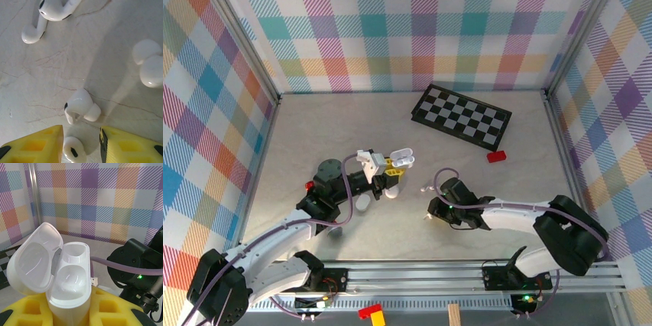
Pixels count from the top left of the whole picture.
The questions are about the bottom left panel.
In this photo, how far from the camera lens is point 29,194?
2.564 ft

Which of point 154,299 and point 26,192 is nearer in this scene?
point 154,299

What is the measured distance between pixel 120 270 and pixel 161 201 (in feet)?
1.807

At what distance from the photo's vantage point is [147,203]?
63.6cm

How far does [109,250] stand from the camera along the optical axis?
63.8cm

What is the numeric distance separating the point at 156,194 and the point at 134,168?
0.490 feet

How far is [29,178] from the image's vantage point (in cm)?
74.5

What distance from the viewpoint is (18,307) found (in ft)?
0.195

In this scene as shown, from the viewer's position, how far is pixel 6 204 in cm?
63.8

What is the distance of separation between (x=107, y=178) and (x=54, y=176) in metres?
0.290

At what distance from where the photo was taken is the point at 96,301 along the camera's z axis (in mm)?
66

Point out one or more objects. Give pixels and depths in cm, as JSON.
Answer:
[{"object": "open white charging case", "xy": [69, 280], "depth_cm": 6.8}]

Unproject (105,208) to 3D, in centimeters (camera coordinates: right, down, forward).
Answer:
(12.5, -19.0, 71.5)

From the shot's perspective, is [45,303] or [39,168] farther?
[39,168]

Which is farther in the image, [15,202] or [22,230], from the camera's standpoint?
[22,230]

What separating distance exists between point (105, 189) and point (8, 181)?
0.485m

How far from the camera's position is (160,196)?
607 millimetres

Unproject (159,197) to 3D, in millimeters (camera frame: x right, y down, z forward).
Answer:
(339, -208, 610)
